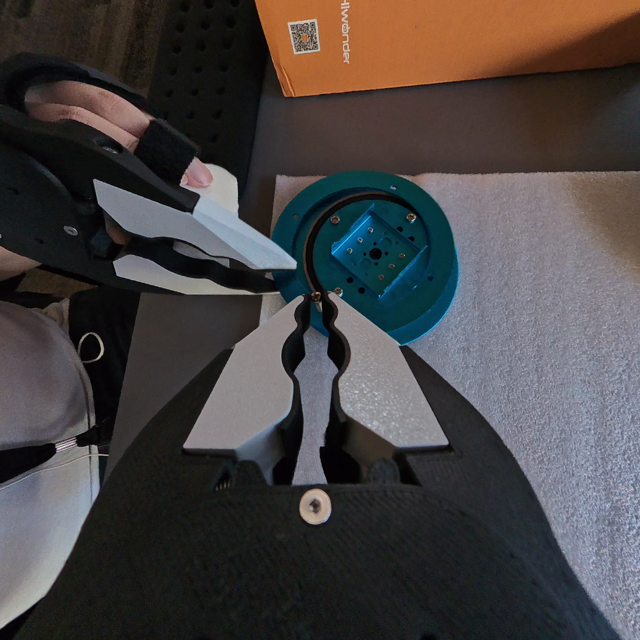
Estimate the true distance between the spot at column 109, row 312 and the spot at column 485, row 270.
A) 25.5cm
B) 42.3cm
B

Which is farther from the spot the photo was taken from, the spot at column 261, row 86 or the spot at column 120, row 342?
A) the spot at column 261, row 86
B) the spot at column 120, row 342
B

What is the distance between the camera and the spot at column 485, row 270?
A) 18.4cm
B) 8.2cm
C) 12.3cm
A

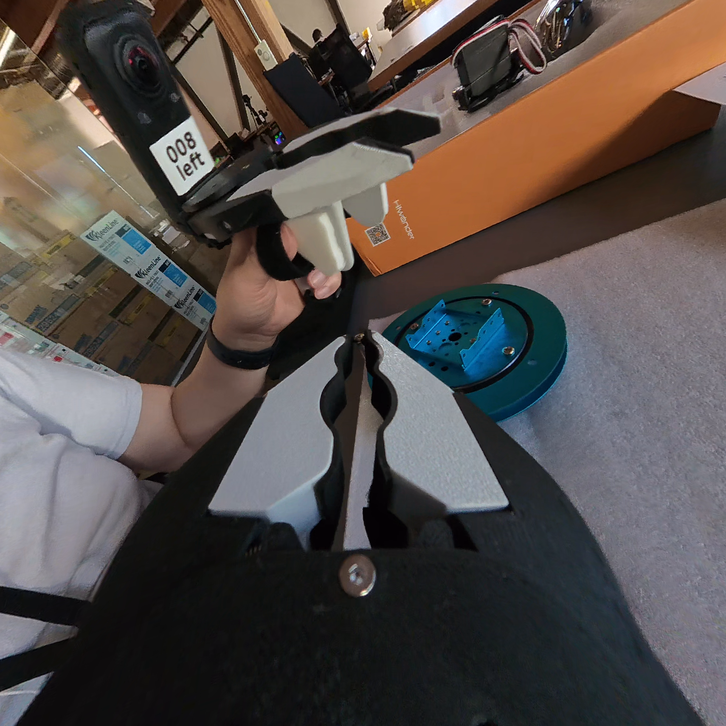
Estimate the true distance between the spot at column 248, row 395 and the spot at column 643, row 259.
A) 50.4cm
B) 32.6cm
B

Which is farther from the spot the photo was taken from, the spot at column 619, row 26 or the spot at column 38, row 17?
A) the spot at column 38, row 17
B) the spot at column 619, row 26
A

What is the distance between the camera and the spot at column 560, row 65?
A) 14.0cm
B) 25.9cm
B

